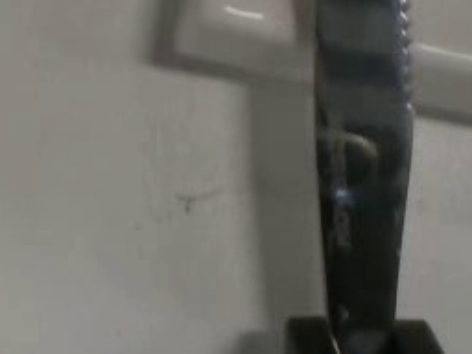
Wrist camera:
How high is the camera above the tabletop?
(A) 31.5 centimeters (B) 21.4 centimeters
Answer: (B)
